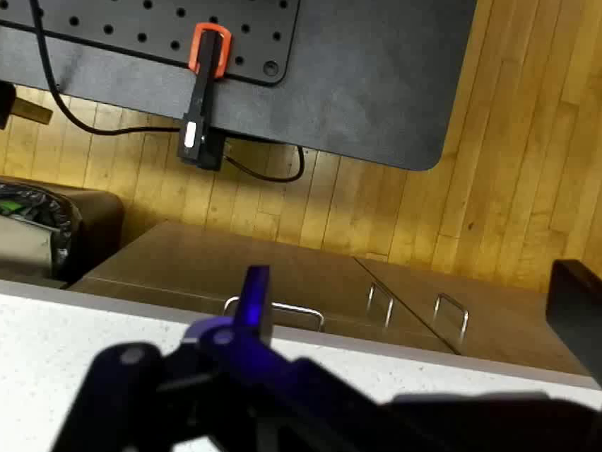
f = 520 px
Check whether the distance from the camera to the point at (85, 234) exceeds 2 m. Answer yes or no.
no
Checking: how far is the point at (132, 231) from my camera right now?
1.31 m
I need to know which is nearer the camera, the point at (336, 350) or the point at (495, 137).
the point at (336, 350)
